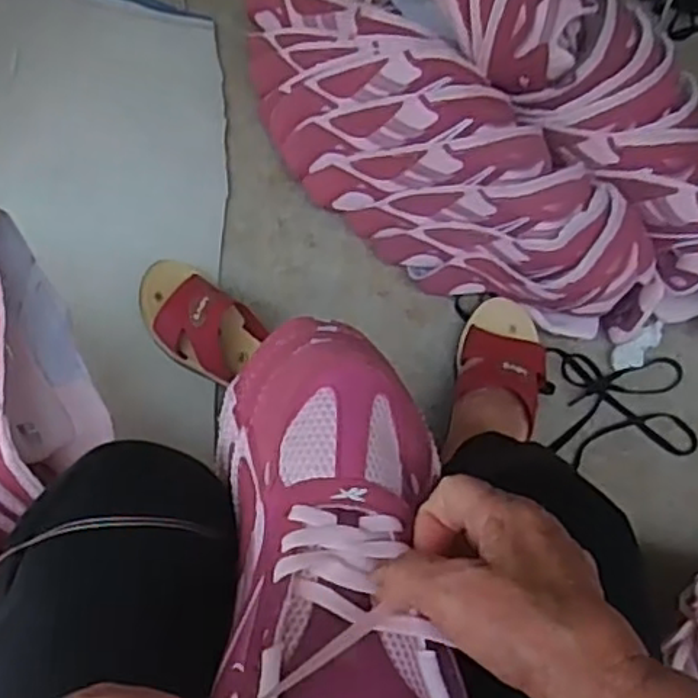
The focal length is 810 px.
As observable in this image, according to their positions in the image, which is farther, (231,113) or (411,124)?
(231,113)

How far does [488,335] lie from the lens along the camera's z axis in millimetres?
850

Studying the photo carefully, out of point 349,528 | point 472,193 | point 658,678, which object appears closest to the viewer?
point 658,678

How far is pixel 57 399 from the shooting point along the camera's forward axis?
0.677 m

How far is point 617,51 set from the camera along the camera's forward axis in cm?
81.6

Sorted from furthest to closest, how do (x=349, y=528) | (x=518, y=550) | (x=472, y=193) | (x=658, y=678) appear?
(x=472, y=193)
(x=349, y=528)
(x=518, y=550)
(x=658, y=678)

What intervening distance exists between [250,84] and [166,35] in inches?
4.12

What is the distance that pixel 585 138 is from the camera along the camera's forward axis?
82.8 centimetres

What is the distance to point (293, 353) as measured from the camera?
40.8cm

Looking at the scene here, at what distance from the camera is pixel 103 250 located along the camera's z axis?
878 mm

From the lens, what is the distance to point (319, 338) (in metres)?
0.408

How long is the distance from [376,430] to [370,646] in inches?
3.84

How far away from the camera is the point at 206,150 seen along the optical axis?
915 mm

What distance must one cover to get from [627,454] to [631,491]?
0.038 m

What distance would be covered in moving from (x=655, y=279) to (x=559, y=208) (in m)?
0.134

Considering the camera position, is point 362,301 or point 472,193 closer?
point 472,193

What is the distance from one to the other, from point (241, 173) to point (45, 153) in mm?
215

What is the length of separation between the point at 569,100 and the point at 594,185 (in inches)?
4.07

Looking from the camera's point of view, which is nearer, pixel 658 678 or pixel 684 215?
pixel 658 678

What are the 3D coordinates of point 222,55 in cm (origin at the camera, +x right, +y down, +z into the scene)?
(-14.6, -33.4, 95.3)

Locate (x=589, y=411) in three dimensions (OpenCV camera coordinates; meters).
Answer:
(0.251, 0.067, 0.851)

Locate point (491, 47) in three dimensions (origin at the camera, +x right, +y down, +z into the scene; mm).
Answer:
(135, -287, 807)

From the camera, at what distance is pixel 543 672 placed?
265mm
